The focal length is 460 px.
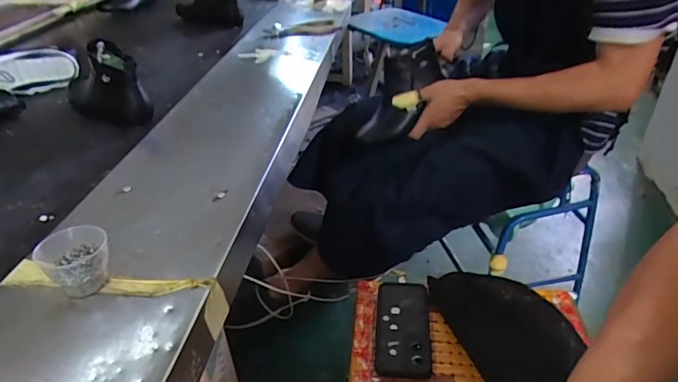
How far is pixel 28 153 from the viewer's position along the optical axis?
0.84 m

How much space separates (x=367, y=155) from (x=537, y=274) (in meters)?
0.80

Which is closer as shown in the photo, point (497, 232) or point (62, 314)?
point (62, 314)

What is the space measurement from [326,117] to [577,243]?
1.30 meters

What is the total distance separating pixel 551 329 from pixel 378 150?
1.684ft

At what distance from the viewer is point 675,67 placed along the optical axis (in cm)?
155.1

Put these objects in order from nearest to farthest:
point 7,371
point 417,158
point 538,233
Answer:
point 7,371 → point 417,158 → point 538,233

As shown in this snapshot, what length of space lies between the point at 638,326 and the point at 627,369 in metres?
0.04

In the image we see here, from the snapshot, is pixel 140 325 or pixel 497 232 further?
pixel 497 232

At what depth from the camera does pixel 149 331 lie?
425 millimetres

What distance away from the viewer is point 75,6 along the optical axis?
4.877 feet

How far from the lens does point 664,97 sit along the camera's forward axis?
5.426 feet

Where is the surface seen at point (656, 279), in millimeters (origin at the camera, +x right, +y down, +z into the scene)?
(250, 69, 365)

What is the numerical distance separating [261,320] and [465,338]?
748 mm

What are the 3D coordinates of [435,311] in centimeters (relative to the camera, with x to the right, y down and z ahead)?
(15.3, 19.2, 73.6)

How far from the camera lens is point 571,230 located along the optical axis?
168.2 centimetres

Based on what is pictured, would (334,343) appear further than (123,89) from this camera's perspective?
Yes

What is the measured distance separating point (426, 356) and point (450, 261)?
0.89 metres

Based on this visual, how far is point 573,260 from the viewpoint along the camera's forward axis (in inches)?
60.19

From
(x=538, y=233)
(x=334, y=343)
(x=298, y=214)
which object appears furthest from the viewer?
(x=538, y=233)

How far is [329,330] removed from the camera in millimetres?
1270

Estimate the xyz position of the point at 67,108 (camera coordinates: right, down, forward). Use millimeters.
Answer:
(-539, -165, 919)

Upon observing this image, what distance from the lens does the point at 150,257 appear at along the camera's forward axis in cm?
51.1
